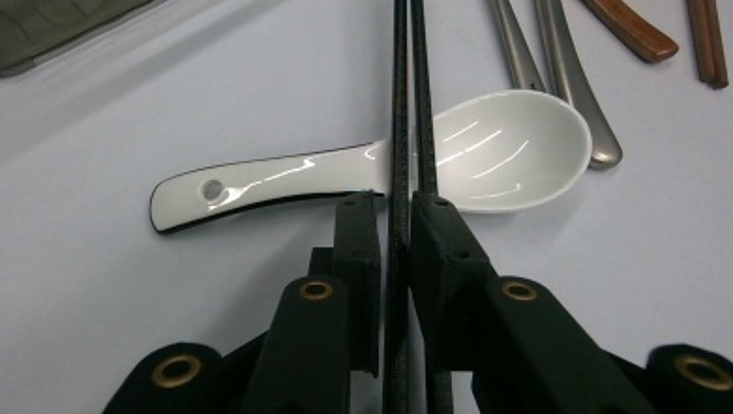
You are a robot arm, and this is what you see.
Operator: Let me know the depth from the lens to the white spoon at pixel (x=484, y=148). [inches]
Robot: 5.4in
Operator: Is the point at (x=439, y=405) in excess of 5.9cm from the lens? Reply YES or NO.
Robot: YES
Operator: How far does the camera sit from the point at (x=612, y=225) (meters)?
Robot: 0.143m
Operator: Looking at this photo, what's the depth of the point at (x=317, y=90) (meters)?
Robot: 0.154m
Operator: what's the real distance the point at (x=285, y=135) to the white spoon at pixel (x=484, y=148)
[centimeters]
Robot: 6.8cm
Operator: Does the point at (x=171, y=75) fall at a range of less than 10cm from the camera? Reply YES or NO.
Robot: NO
